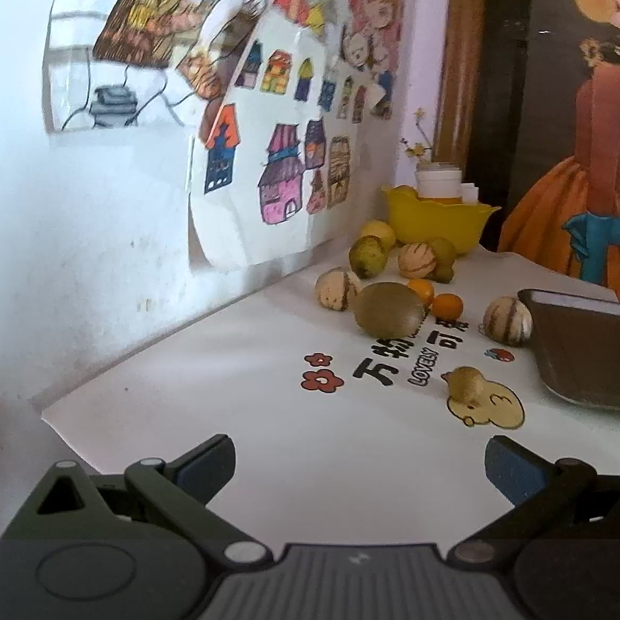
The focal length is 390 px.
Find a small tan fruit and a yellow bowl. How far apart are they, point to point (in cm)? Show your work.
Small tan fruit: pixel (337, 288), depth ≈ 38.7 cm
Yellow bowl: pixel (416, 219), depth ≈ 62.2 cm
Gap in the image plane ≈ 19.0 cm
Depth gap = 62.2 - 38.7 = 23.5 cm
Distance = sqrt(gap in the image plane^2 + depth gap^2) = sqrt(19.0^2 + 23.5^2) = 30.2 cm
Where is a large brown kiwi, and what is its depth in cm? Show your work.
Pixel: (387, 309)
Edges: (354, 313), (423, 307)
Span in pixels = sqrt((423 - 354)^2 + (313 - 307)^2) = 69 px
Actual span ≈ 6.3 cm
Depth = focal length * actual span / span in pixels = 390 * 6.3 / 69 = 35.6 cm
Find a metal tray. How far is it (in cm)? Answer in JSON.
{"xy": [604, 355], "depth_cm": 38.0}
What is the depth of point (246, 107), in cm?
29.8
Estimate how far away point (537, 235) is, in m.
0.912
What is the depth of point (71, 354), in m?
0.216
